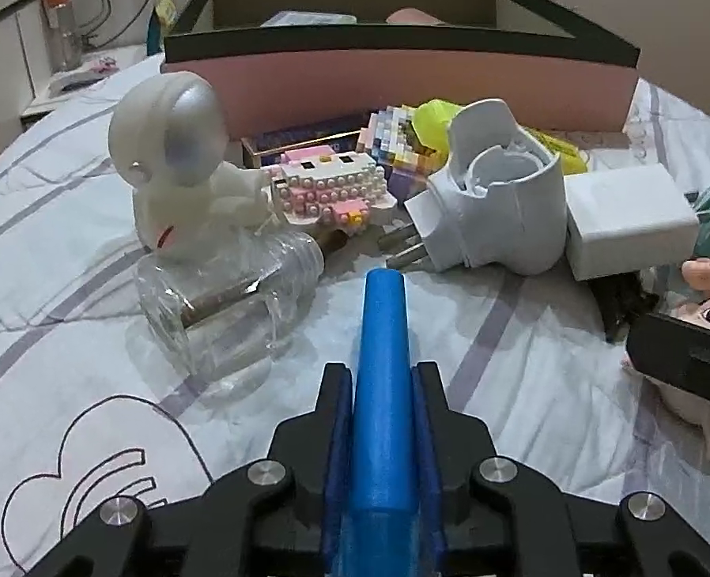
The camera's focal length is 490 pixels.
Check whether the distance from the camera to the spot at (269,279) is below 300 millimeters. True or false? true
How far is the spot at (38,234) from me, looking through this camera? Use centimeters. 17.8
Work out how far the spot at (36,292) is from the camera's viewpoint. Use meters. 0.155
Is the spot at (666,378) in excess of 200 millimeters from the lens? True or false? false
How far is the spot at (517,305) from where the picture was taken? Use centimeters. 16.3
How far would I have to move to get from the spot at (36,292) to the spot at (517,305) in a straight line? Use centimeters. 17.6
